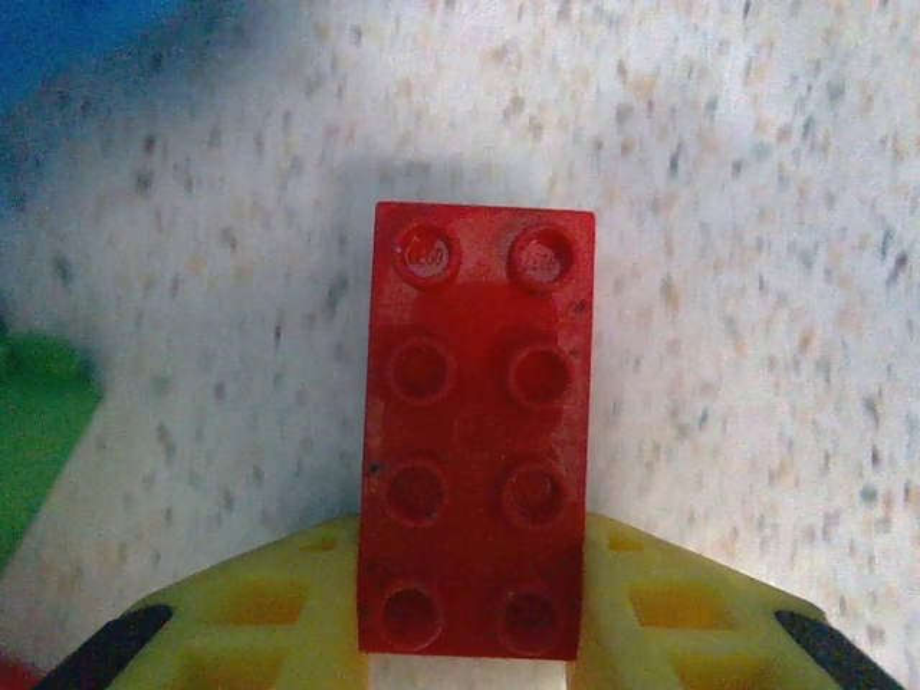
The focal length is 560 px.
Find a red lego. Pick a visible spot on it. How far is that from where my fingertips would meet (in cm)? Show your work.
Where the fingertips would meet: at (467, 549), depth: about 9.3 cm
Red lego: at (483, 291), depth: about 7.7 cm
Ahead = object depth - fingertip depth = 7.7 - 9.3 = -1.6 cm
Right of the fingertips: about 0.2 cm
Down from the fingertips: about -4.2 cm
Straight-line distance = sqrt(ahead^2 + right^2 + down^2) = sqrt((-1.6)^2 + 0.2^2 + (-4.2)^2) = 4.5 cm
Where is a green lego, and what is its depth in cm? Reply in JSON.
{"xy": [49, 394], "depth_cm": 8.5}
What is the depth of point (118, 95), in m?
0.096
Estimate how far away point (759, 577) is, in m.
0.099
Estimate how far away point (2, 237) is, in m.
0.094
